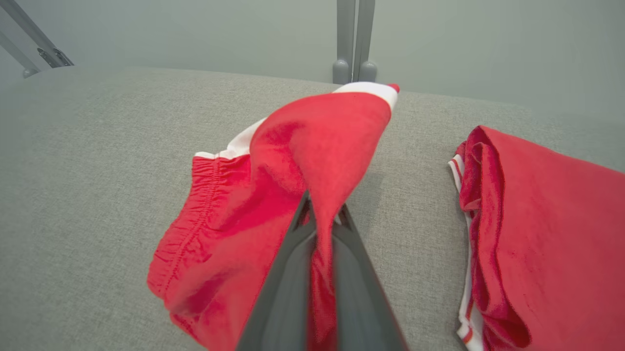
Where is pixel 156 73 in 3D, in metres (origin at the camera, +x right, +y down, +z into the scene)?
(-0.256, -0.165, 0.388)

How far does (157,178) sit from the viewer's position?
9.46 inches

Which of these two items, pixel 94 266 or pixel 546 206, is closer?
pixel 546 206

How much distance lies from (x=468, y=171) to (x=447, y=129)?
0.257ft

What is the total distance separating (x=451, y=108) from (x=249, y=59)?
53.8cm

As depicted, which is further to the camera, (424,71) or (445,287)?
(424,71)

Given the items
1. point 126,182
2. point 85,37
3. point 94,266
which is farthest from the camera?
point 85,37

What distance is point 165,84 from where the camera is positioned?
0.355 m

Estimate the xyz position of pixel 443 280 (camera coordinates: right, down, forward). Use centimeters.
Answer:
(9.6, 7.7, 17.4)

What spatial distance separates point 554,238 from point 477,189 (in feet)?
0.186

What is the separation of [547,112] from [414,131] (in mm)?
189

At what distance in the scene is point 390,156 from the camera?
24.4 cm

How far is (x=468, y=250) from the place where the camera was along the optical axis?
184 mm

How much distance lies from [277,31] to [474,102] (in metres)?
0.456

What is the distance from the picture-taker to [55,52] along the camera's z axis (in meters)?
0.774

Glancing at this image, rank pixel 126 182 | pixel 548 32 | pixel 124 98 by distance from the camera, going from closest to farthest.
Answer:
pixel 126 182
pixel 124 98
pixel 548 32

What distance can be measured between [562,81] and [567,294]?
58.1 cm

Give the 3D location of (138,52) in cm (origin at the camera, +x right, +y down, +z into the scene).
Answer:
(-52.9, -37.1, 71.3)

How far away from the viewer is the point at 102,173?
249 mm

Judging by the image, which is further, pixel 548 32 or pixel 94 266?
pixel 548 32

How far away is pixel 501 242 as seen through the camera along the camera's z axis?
0.520ft

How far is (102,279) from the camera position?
0.616 ft

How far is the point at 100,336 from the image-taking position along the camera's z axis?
0.546 feet
